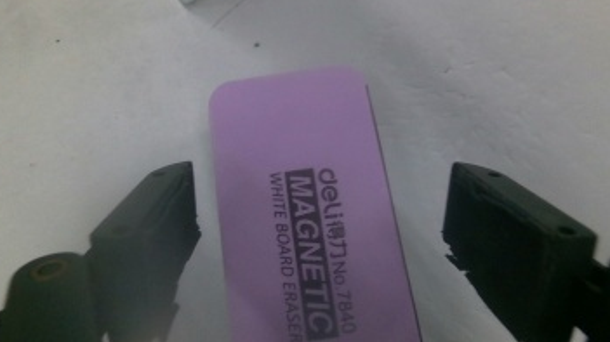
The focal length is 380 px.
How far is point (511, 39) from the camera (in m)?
0.152
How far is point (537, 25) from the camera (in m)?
0.153
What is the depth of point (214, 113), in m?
0.118
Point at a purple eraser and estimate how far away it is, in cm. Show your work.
Position in the image: (320, 306)
Edges: (223, 234), (394, 217)
Size in pixels = sqrt((394 - 223)^2 + (234 - 217)^2) = 172 px
True size ≈ 4.9 cm
Depth = focal length * true size / size in pixels = 380 * 4.9 / 172 = 10.8 cm
